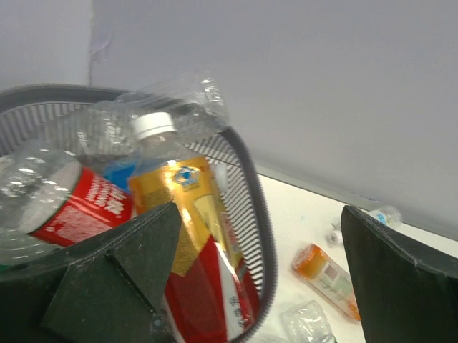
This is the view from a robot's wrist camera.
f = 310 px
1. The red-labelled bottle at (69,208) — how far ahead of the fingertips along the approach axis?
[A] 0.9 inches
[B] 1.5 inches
[B] 1.5 inches
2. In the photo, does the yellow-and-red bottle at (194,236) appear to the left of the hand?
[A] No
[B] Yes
[B] Yes
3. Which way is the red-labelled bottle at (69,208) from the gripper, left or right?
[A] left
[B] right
[A] left
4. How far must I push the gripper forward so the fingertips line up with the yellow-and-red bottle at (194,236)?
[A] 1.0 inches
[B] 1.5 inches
[A] 1.0 inches
